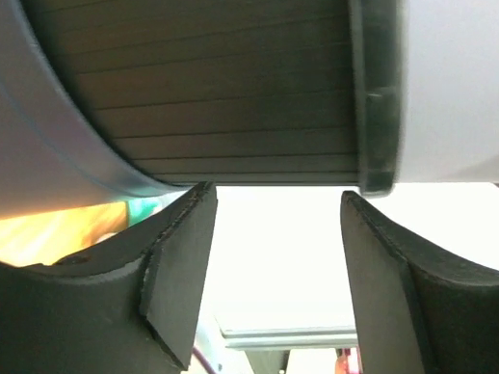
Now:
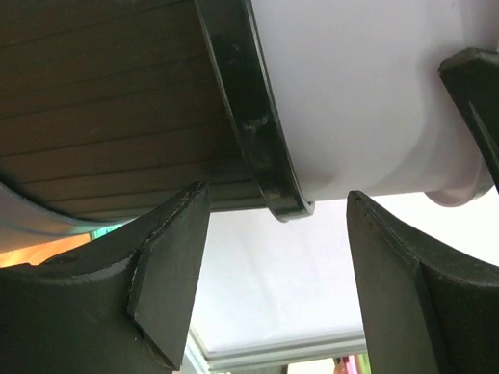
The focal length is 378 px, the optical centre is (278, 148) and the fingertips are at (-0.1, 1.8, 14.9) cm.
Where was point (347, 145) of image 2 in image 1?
[461, 124]
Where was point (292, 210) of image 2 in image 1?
[380, 189]
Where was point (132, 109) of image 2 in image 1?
[247, 69]
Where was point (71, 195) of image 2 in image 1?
[161, 154]
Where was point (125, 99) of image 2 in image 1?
[242, 58]
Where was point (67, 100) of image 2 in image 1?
[183, 55]
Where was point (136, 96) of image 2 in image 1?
[254, 56]
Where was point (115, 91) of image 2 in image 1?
[234, 48]
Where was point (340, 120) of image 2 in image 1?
[463, 96]
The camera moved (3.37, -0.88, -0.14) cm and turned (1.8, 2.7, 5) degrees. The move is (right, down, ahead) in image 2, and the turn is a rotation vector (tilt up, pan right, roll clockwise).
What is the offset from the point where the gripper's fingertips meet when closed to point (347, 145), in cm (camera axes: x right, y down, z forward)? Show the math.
Same point in image 1: (461, 124)
Lens distortion: small
With the camera's turn undone = (461, 124) rotated by (-1.8, -2.7, -5) degrees = (437, 122)
Parallax in x = 437 - 347 = 90 px
Pixels from centre = 437 - 278 = 159 px
Depth = (focal length * move right - pixels from centre * move ahead) / parallax = (378 * 3.37 - 159 * (-0.14)) / 90 = (1273.86 - (-22.26)) / 90 = 1296.12 / 90 = 14.4 cm
Right of the camera = (x - centre x) * depth / focal length = (347 - 278) * 14.4 / 378 = 2.6 cm
Down from the camera = (y - centre y) * depth / focal length = (145 - 148) * 14.4 / 378 = -0.1 cm
Offset = (right, down, depth) - fingertips = (2.6, -0.1, 14.4) - (-0.1, 1.8, 14.9) = (2.7, -1.9, -0.5) cm
Between the fingers? maybe
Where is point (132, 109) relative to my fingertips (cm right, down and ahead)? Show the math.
Same point in image 1: (247, 69)
Lens distortion: small
With the camera's turn undone = (247, 69) rotated by (-1.8, -2.7, -5) degrees = (223, 85)
Parallax in x = 223 - 132 = 91 px
Pixels from centre = 223 - 278 = -55 px
Depth = (focal length * move right - pixels from centre * move ahead) / parallax = (378 * 3.37 - (-55) * (-0.14)) / 91 = (1273.86 - 7.7) / 91 = 1266.16 / 91 = 13.9 cm
Right of the camera = (x - centre x) * depth / focal length = (132 - 278) * 13.9 / 378 = -5.4 cm
Down from the camera = (y - centre y) * depth / focal length = (109 - 148) * 13.9 / 378 = -1.4 cm
Offset = (right, down, depth) - fingertips = (-5.4, -1.4, 13.9) - (-0.1, 1.8, 14.9) = (-5.3, -3.2, -1.0) cm
Between the fingers? no
